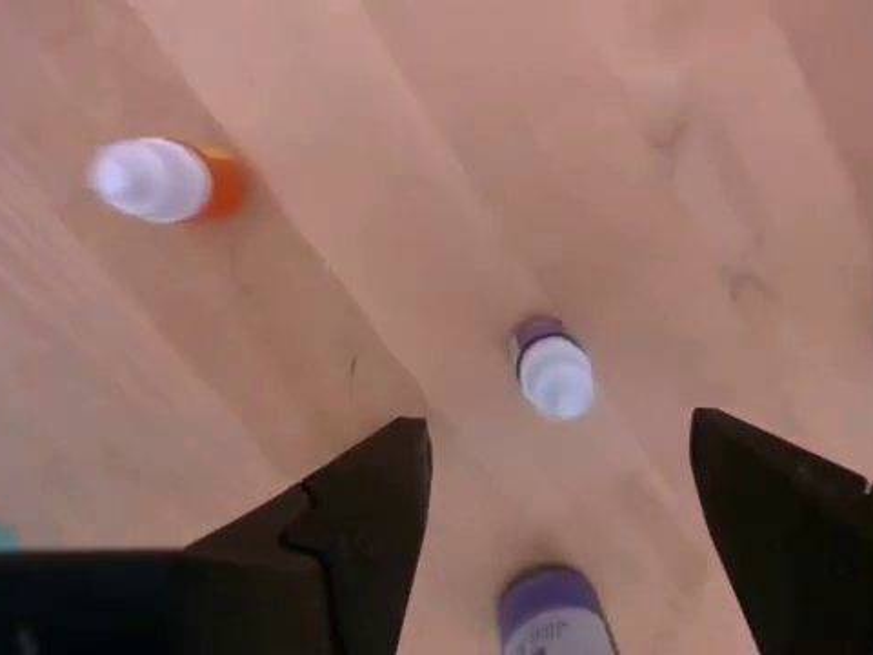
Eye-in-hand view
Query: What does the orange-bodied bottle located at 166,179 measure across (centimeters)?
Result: 1.7 centimeters
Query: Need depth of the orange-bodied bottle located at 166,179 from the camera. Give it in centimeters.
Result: 12.2 centimeters
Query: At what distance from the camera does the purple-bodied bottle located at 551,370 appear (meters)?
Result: 0.144 meters
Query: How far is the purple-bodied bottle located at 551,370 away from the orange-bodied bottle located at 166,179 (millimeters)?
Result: 94 millimeters
